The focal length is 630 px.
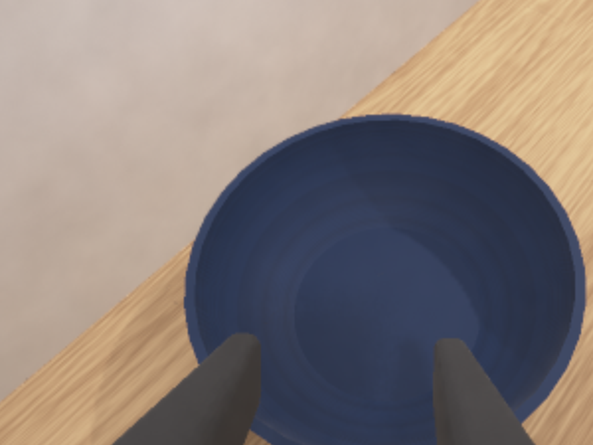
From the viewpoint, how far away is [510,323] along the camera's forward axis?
195 millimetres

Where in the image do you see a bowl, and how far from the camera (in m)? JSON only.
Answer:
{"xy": [384, 283], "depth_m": 0.217}

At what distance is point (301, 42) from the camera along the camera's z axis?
52.5 centimetres

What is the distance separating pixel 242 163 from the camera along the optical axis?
562 mm

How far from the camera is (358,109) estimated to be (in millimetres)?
270

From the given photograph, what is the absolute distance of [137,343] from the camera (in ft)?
0.738
